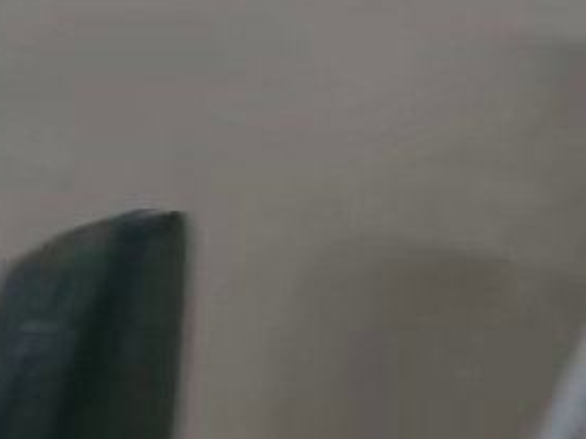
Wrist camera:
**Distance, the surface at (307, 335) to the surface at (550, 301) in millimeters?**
32 mm

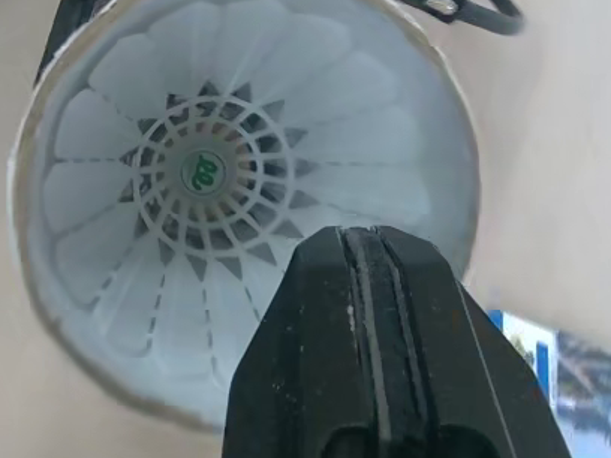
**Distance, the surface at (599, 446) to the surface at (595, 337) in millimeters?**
74 mm

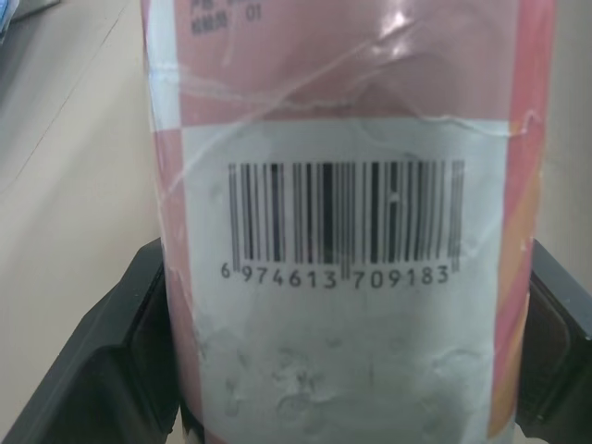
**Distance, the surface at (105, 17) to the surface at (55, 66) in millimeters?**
53 mm

